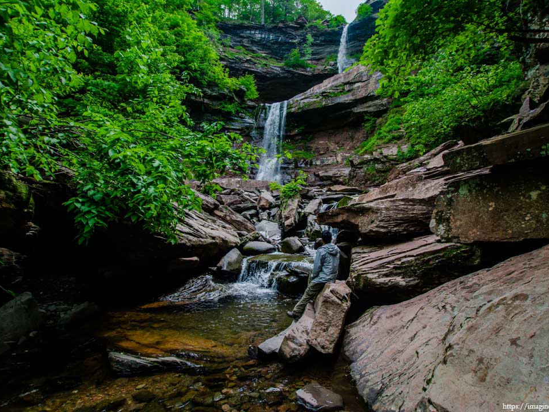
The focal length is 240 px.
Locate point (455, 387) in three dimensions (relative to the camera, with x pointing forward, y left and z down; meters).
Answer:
(2.04, -1.58, 1.57)

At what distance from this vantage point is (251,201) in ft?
64.1

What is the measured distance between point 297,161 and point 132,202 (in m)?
24.6

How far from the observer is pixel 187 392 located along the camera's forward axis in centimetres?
368

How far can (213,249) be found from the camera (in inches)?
382

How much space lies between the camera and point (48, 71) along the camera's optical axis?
363 cm

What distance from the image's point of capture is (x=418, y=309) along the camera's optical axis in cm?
363

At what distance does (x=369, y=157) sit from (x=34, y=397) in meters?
20.5

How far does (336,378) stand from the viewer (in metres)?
3.63

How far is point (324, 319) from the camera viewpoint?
4319 millimetres

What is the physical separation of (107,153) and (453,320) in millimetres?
5819

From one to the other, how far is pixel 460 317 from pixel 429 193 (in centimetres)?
335

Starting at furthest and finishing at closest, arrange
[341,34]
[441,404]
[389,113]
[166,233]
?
[341,34] > [389,113] > [166,233] > [441,404]

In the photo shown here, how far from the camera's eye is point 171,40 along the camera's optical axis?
14.0m

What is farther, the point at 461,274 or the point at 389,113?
the point at 389,113

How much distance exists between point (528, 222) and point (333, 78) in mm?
30176

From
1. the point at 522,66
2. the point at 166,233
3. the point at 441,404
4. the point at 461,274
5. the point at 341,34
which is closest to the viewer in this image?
the point at 441,404

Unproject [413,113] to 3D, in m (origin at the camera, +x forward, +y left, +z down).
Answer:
(11.62, -6.84, -4.53)

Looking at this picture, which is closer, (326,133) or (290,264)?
(290,264)

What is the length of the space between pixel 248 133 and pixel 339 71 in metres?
16.4

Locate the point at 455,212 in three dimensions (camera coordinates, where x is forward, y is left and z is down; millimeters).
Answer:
(3634, -2800, 102)

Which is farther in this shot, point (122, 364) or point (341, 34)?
point (341, 34)

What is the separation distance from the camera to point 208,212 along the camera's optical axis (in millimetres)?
13513
